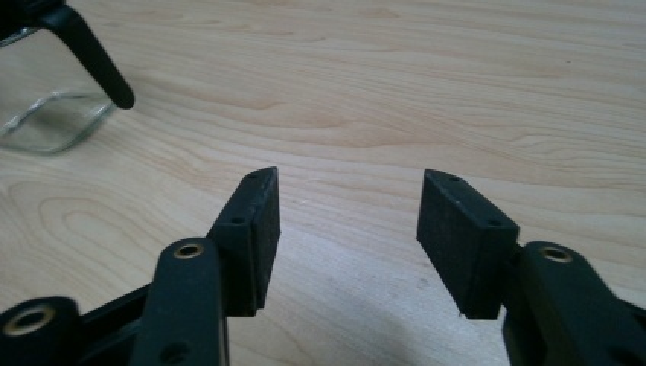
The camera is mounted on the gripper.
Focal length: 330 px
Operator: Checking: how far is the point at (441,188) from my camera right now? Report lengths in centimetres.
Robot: Approximately 9.1 cm
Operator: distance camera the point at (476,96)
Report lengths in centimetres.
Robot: Approximately 21.4 cm
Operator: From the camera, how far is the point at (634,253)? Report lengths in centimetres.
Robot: Approximately 13.7 cm
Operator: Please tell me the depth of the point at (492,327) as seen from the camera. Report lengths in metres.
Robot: Approximately 0.122 m
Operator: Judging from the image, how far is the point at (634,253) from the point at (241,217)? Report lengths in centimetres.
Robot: Approximately 16.2 cm
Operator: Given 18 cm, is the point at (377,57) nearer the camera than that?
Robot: No
